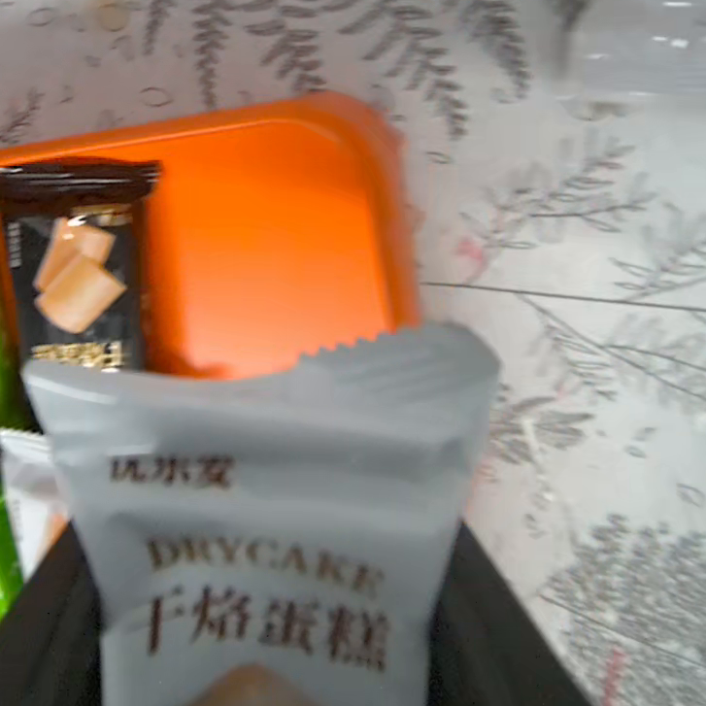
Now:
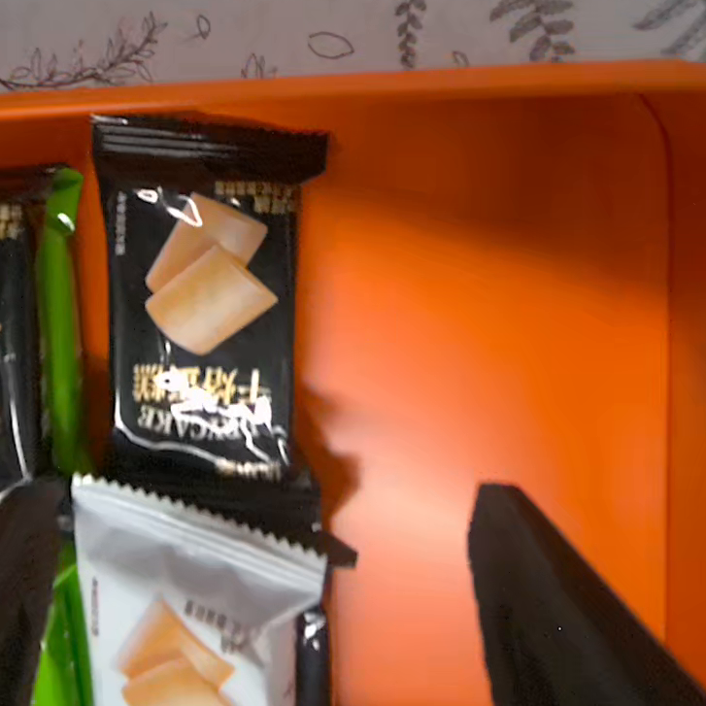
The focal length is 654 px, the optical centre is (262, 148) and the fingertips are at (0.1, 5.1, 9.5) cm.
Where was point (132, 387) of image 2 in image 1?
[34, 362]
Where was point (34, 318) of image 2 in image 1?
out of view
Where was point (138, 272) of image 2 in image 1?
[29, 277]
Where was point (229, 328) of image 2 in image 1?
[94, 312]
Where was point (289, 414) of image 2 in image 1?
[142, 368]
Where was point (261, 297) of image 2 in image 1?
[114, 287]
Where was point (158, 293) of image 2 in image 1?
[45, 291]
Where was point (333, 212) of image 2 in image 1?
[172, 218]
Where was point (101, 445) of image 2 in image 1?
[30, 408]
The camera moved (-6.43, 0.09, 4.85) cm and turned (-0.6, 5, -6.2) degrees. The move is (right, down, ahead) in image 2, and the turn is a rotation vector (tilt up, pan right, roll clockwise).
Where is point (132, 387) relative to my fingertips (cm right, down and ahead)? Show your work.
In image 1: (34, 362)
Lens distortion: small
Corrected for the turn = (34, 362) rotated by (0.6, -5, 6.2) degrees = (-54, 332)
Disparity in x = -54 − 132 = -186 px
Pixels from centre = -54 − 262 = -316 px
Depth = (focal length × move right − pixels from centre × move ahead) ÷ disparity = (654 × (-6.43) − (-316) × 4.85) ÷ (-186) = (-4205.22 − (-1532.6)) ÷ (-186) = -2672.62 ÷ (-186) = 14.4 cm
Right of the camera ≈ -2.9 cm
Down from the camera ≈ 4.9 cm
From the fingertips = (right, down, depth) − fingertips = (-2.9, 4.9, 14.4) − (0.1, 5.1, 9.5) = (-3.0, -0.2, 4.9) cm
Between the fingers? no
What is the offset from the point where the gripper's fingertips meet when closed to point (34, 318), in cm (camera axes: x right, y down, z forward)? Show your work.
In image 1: out of view, so can't triangulate
Depth by eye ≈ 13.6 cm
Right of the camera ≈ -4.7 cm
Down from the camera ≈ 3.3 cm
From the fingertips = (right, down, depth) − fingertips = (-4.7, 3.3, 13.6) − (0.1, 5.1, 9.5) = (-4.8, -1.8, 4.1) cm
Between the fingers? no
